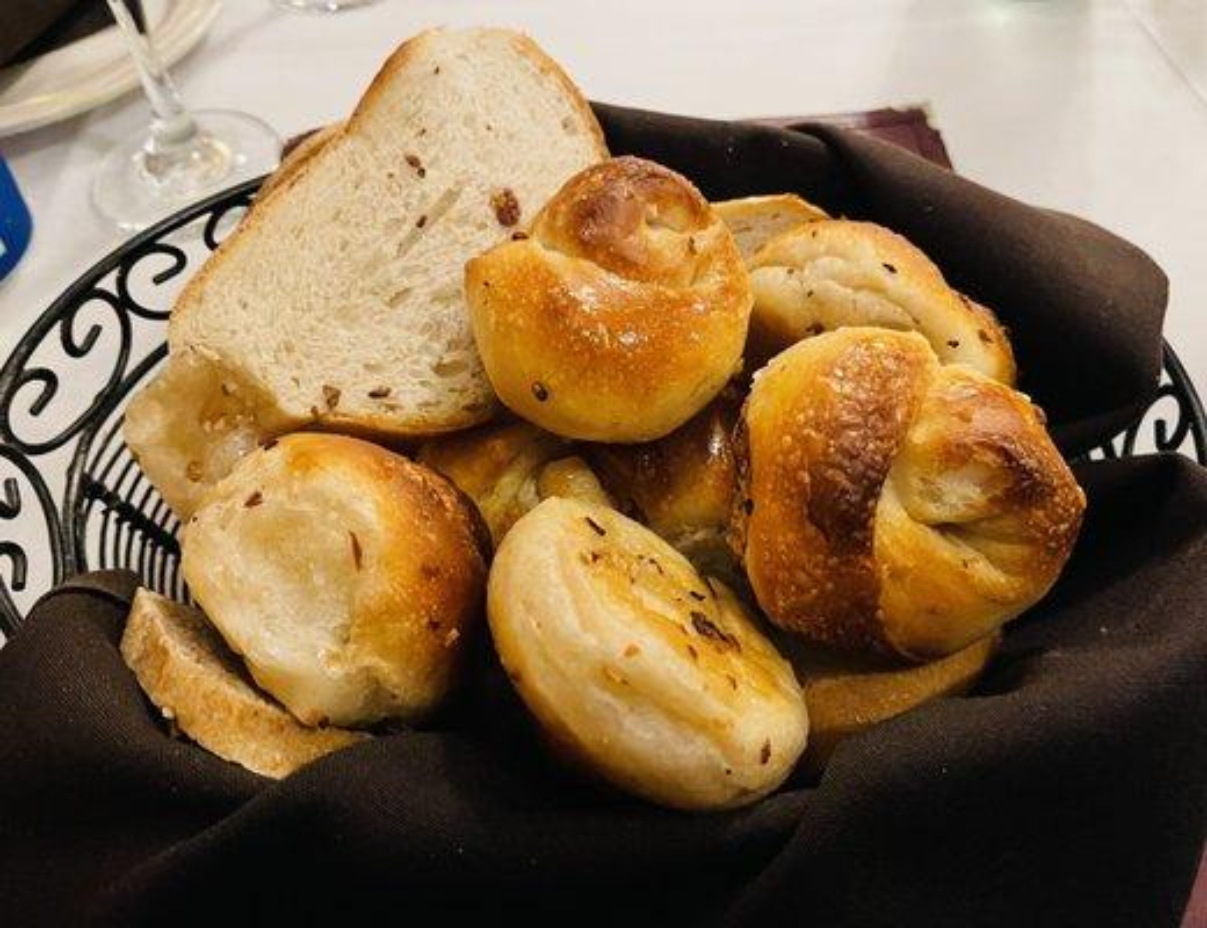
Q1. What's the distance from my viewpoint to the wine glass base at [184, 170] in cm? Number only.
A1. 70.3

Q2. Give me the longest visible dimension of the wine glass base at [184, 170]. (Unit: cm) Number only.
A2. 7.1

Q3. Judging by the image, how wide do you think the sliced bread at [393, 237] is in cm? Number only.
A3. 7.8

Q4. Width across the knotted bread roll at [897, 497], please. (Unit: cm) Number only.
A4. 7.5

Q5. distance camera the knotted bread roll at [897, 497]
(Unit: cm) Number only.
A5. 40.6

